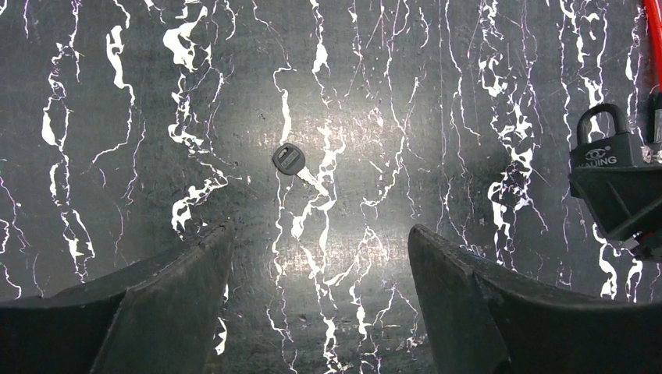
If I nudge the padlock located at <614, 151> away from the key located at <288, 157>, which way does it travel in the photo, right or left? Right
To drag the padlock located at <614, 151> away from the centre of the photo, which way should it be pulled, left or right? Right
